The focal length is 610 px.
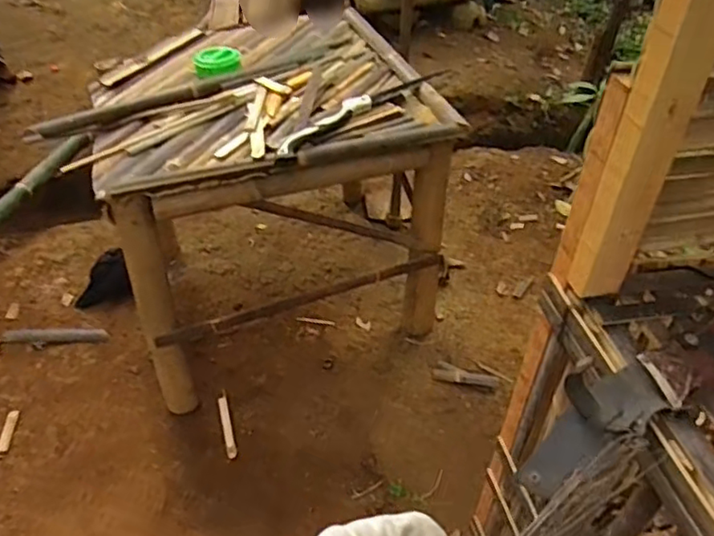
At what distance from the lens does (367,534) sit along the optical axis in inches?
10.62

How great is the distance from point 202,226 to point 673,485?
6.279 feet

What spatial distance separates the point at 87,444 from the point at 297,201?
111.8 cm

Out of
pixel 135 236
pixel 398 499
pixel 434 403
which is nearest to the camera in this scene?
pixel 135 236

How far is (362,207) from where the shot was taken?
2298mm

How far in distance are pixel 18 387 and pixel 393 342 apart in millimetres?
1041

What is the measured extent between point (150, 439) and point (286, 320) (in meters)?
0.522

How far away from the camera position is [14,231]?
7.020 ft

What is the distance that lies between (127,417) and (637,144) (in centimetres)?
144.7

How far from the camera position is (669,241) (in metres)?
0.795

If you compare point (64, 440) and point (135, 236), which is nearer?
point (135, 236)

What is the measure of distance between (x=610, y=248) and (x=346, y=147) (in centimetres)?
71.9

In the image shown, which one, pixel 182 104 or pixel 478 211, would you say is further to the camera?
pixel 478 211

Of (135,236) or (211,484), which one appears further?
(211,484)

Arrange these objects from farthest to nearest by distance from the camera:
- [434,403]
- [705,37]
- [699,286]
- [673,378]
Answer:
[434,403] → [699,286] → [673,378] → [705,37]

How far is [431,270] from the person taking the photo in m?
1.665

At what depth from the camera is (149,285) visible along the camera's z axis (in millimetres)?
1372

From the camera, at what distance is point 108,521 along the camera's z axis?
4.657 ft

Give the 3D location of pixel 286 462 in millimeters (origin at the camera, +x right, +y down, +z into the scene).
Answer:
(-175, 479, 1511)

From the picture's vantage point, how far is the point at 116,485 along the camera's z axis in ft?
4.864

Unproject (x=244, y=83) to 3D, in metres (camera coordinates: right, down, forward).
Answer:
(-0.284, -0.465, 1.544)

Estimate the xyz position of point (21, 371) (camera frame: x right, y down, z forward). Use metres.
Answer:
(-0.939, 0.291, 1.717)

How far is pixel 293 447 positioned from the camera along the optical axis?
5.033 ft
